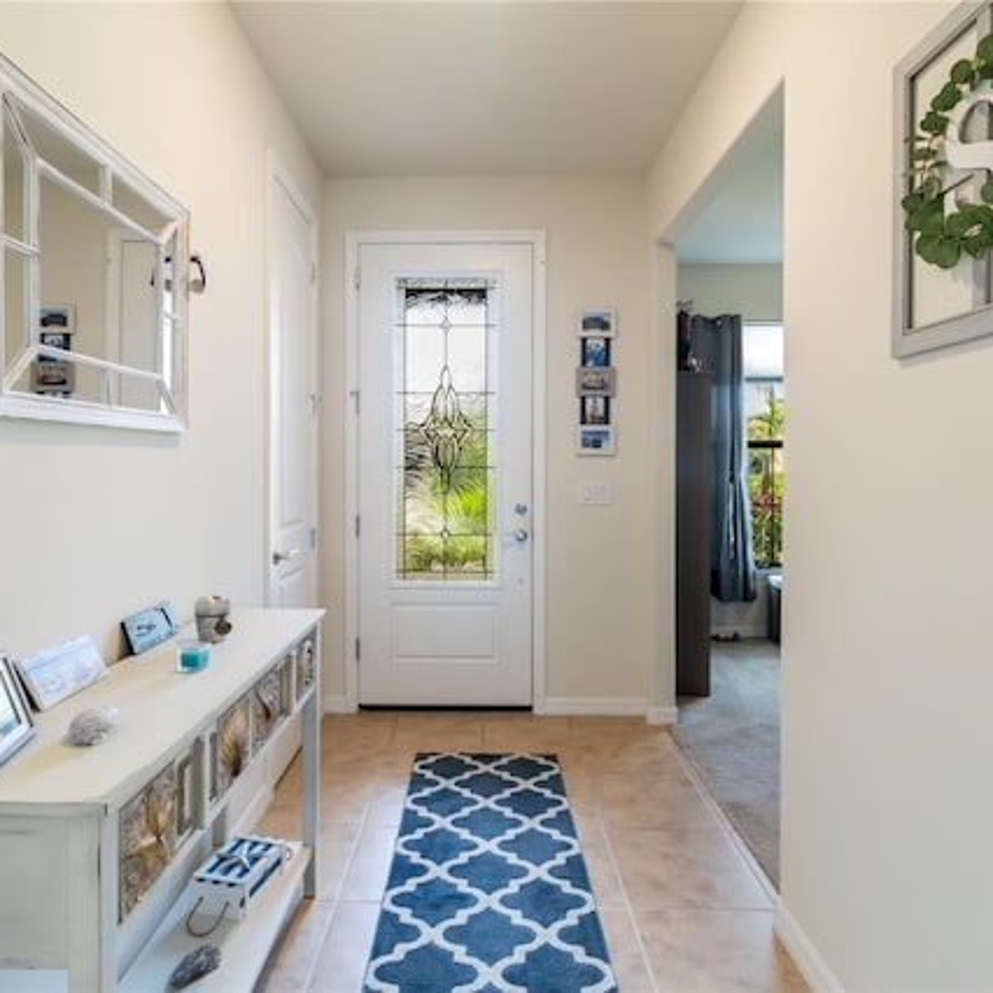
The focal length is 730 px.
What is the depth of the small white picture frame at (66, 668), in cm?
131.8
